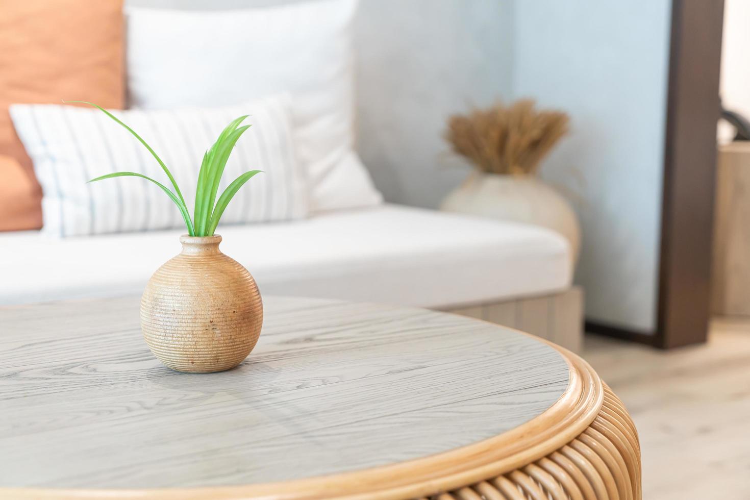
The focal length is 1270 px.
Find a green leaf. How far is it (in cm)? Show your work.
Pixel: (146, 147)
Opposite edges: (86, 100), (191, 226)
Apparent size = √((191 − 86)² + (226 − 100)²) = 164 px
Physical size ≈ 19.2 cm
Depth = focal length × physical size ÷ apparent size = 1270 × 19.2 ÷ 164 = 148.7 cm
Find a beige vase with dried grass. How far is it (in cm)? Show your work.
Pixel: (510, 167)
Opposite edges: (476, 110), (574, 263)
Apparent size = √((574 − 476)² + (263 − 110)²) = 182 px
Physical size ≈ 40.8 cm
Depth = focal length × physical size ÷ apparent size = 1270 × 40.8 ÷ 182 = 284.7 cm
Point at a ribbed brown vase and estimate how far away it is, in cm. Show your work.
Pixel: (201, 309)
Opposite edges: (201, 372), (202, 238)
Apparent size = √((202 − 201)² + (372 − 238)²) = 134 px
Physical size ≈ 15.7 cm
Depth = focal length × physical size ÷ apparent size = 1270 × 15.7 ÷ 134 = 148.8 cm
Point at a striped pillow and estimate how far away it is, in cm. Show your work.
Pixel: (175, 143)
Opposite edges: (35, 166), (298, 166)
Apparent size = 298 − 35 = 263 px
Physical size ≈ 47.5 cm
Depth = focal length × physical size ÷ apparent size = 1270 × 47.5 ÷ 263 = 229.4 cm
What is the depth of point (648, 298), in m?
2.94
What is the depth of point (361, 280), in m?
2.15
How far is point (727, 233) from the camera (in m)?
3.27
